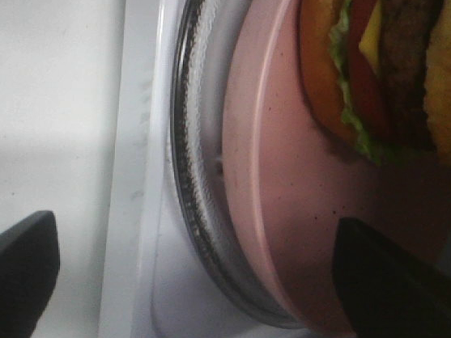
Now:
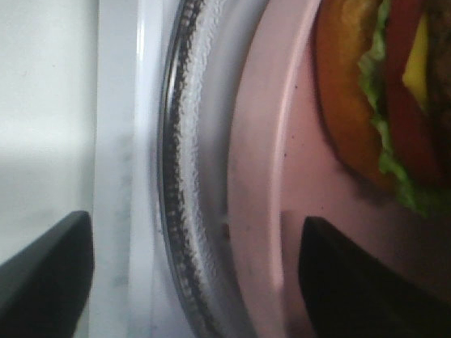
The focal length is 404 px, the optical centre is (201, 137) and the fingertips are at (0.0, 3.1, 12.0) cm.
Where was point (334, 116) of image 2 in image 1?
[310, 79]
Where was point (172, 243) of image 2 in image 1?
[178, 166]
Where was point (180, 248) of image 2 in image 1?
[184, 171]
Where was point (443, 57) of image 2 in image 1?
[390, 31]
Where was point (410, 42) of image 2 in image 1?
[367, 17]
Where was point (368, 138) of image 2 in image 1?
[334, 96]
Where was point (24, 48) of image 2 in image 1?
[64, 10]
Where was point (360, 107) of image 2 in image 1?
[329, 71]
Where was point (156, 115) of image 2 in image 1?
[171, 61]
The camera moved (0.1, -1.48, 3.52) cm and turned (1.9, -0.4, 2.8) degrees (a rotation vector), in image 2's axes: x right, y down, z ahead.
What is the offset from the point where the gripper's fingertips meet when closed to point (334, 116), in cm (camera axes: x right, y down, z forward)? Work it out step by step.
In image 1: (310, 79)
Lens distortion: small
Corrected for the turn = (310, 79) rotated by (-1.9, 0.4, -2.8) degrees = (310, 87)
Disparity in y = 87 − 116 = -29 px
Pixels from centre = 87 − 137 = -50 px
Depth = (focal length × move down − pixels from centre × move ahead) ÷ disparity = (404 × (-1.48) − (-50) × 3.52) ÷ (-29) = (-597.92 − (-176)) ÷ (-29) = -421.92 ÷ (-29) = 14.5 cm
Right of the camera = (x − centre x) × depth ÷ focal length = (334 − 201) × 14.5 ÷ 404 = 4.8 cm
Down from the camera = (y − centre y) × depth ÷ focal length = (116 − 137) × 14.5 ÷ 404 = -0.8 cm
Offset = (right, down, depth) − fingertips = (4.8, -0.8, 14.5) − (0.0, 3.1, 12.0) = (4.8, -3.9, 2.5) cm
Between the fingers? no
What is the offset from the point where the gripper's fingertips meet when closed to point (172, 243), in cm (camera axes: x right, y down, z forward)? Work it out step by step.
In image 1: (178, 166)
Lens distortion: small
Corrected for the turn = (178, 166) rotated by (-1.9, 0.4, -2.8) degrees = (183, 181)
Disparity in y = 181 − 243 = -62 px
Pixels from centre = 181 − 137 = 44 px
Depth = (focal length × move down − pixels from centre × move ahead) ÷ disparity = (404 × (-1.48) − 44 × 3.52) ÷ (-62) = (-597.92 − 154.88) ÷ (-62) = -752.8 ÷ (-62) = 12.1 cm
Right of the camera = (x − centre x) × depth ÷ focal length = (172 − 201) × 12.1 ÷ 404 = -0.9 cm
Down from the camera = (y − centre y) × depth ÷ focal length = (243 − 137) × 12.1 ÷ 404 = 3.2 cm
Offset = (right, down, depth) − fingertips = (-0.9, 3.2, 12.1) − (0.0, 3.1, 12.0) = (-0.9, 0.1, 0.1) cm
Between the fingers? yes
